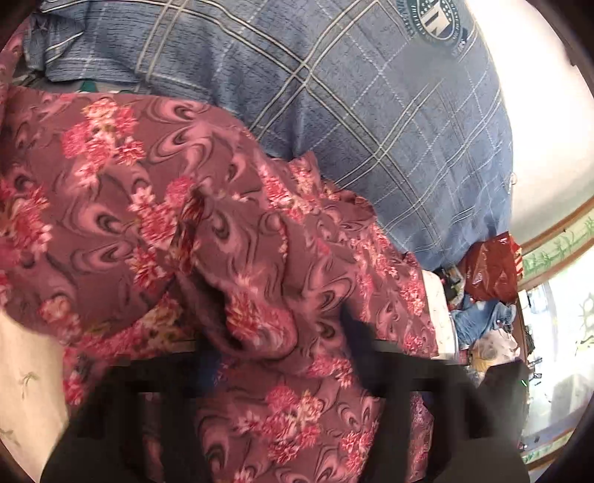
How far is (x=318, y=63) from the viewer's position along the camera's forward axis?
179 mm

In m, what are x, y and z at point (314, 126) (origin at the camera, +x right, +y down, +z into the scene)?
(0.031, -0.134, 0.235)

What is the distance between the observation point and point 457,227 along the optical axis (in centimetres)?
43.8

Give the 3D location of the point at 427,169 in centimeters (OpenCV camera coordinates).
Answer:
(22.6, -12.1, 30.5)

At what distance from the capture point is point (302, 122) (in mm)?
229

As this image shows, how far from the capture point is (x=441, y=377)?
56 millimetres

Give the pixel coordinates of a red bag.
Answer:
(489,268)

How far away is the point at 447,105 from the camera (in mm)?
225

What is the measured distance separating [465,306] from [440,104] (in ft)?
2.091

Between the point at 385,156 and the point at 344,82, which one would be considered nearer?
the point at 344,82

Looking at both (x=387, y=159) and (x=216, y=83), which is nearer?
(x=216, y=83)

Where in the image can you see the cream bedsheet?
[22,371]

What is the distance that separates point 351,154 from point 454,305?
63.8 cm

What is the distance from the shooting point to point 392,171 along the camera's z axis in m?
0.299

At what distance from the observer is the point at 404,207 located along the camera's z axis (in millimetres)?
357

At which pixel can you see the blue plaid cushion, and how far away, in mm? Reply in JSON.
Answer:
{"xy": [390, 123], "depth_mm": 243}

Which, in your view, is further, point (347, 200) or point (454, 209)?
point (454, 209)

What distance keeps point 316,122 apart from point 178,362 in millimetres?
254

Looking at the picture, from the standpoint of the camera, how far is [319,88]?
0.201 metres

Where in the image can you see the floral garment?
[230,230]

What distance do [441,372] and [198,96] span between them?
27.4 centimetres
